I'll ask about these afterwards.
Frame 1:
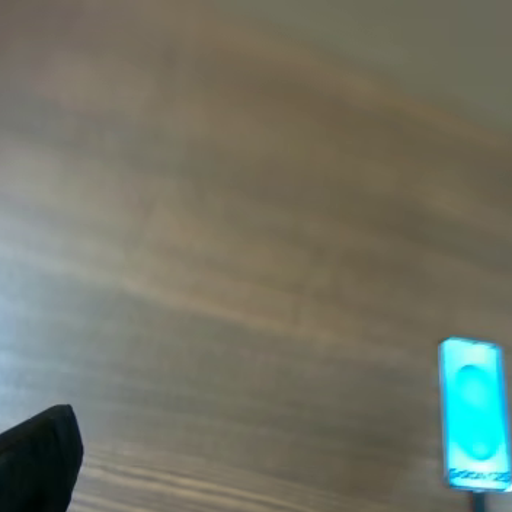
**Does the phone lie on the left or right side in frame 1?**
Right

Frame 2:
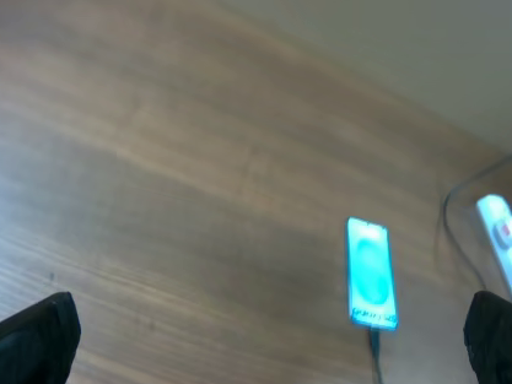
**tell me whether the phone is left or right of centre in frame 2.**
Right

